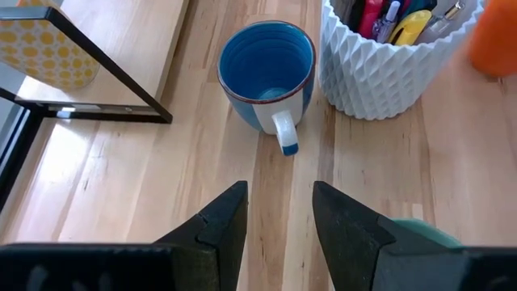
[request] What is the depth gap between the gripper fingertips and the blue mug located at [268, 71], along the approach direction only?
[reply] About 19.9 cm, forward only.
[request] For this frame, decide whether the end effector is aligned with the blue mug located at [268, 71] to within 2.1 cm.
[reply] No.
